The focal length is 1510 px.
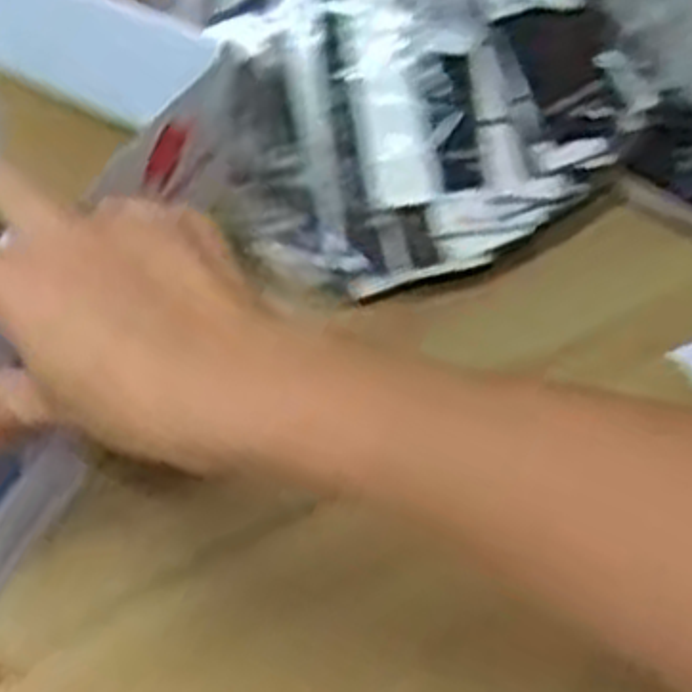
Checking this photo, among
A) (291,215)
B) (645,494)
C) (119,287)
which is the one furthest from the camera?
(291,215)

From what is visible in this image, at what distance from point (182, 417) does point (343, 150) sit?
22.8cm

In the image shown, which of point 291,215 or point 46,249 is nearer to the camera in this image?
point 46,249

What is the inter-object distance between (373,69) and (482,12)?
0.171 feet

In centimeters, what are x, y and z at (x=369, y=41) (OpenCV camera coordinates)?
(1.0, -12.5, 61.1)

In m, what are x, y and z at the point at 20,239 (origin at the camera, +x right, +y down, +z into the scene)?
(-0.094, -0.031, 0.437)

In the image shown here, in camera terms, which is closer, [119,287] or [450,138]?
[119,287]

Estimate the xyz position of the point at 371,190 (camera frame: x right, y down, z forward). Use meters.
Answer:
(0.010, -0.063, 0.608)

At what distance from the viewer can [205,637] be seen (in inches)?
19.72

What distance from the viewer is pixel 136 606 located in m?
0.507

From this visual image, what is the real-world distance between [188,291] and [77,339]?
3.3cm

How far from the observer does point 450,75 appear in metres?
0.625

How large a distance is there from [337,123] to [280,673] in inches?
8.66

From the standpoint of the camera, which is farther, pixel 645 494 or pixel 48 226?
pixel 48 226

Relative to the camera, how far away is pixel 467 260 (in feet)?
2.023

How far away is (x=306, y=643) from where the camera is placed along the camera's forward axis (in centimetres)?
50.1

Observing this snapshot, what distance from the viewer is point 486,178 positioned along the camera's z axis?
616mm

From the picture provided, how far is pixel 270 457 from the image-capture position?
39.3cm

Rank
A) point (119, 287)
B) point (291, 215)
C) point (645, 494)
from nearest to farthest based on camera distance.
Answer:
point (645, 494) → point (119, 287) → point (291, 215)

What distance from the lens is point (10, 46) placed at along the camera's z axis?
57.7 centimetres

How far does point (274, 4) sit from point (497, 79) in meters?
0.098

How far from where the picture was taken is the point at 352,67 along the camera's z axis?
0.619 meters

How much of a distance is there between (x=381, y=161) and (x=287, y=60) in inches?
2.20
